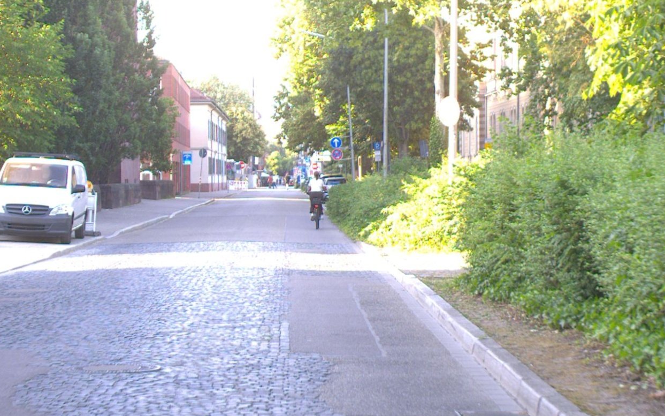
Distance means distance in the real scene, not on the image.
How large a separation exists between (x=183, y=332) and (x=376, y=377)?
440cm

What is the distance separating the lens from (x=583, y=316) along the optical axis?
17565 millimetres

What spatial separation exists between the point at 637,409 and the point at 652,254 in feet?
7.88

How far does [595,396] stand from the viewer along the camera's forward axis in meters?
13.2

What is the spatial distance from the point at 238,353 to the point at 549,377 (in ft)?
12.1

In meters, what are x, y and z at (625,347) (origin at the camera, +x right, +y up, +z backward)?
(2.37, -1.12, -14.90)

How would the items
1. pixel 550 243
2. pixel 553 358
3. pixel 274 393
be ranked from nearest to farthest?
1. pixel 274 393
2. pixel 553 358
3. pixel 550 243

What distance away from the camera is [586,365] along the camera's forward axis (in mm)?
15037

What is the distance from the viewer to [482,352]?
17224 mm

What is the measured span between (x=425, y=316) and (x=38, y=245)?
20.8m

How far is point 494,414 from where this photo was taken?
12.9 meters

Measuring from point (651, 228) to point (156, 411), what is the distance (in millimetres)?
4333

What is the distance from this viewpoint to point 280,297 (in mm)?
24712

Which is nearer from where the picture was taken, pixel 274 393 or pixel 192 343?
pixel 274 393

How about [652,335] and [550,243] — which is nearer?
[652,335]

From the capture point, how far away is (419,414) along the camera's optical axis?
12839 millimetres

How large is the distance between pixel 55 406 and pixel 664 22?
13.5m

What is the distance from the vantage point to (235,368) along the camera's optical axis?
16.1m

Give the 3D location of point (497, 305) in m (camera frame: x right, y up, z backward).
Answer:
(2.01, -1.18, -22.44)

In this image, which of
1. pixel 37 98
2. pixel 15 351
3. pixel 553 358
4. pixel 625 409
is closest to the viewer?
pixel 625 409

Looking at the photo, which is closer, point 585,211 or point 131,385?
point 131,385

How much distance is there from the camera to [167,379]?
14.5m

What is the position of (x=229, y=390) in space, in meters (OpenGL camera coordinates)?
(-0.79, -1.38, -14.04)
